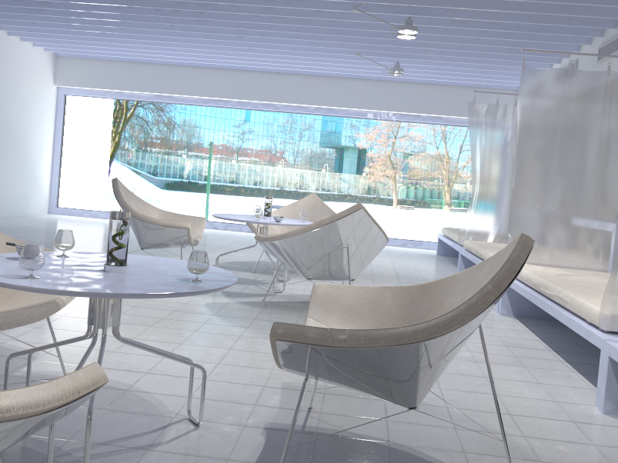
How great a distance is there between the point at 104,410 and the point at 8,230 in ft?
20.1

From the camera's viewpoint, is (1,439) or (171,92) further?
(171,92)

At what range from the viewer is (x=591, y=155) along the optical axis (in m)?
5.03

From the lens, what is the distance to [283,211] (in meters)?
6.65

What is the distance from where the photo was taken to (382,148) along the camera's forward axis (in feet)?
38.9

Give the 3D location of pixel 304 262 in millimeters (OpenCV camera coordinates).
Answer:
(-31, 204, 4503)

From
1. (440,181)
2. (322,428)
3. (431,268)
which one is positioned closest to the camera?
(322,428)

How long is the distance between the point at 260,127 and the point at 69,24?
4380mm

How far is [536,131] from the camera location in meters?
5.03

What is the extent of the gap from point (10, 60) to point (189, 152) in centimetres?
368

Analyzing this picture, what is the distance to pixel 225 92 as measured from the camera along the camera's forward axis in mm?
10235

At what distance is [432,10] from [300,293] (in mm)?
2889

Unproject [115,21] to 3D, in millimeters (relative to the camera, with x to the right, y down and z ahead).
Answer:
(-2245, -2427, 7797)

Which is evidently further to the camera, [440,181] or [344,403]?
[440,181]

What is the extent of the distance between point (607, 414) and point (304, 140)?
946cm

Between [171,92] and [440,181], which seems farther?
[440,181]

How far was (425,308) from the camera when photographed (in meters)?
2.51

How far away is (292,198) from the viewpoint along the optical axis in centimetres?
1204

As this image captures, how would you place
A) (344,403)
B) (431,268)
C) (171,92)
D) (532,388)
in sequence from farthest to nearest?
(171,92), (431,268), (532,388), (344,403)

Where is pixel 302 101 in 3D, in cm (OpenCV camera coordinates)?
(-10, -195, 1015)

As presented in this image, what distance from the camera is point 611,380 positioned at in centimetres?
289

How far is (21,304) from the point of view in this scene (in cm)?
260

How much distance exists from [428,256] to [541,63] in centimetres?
284
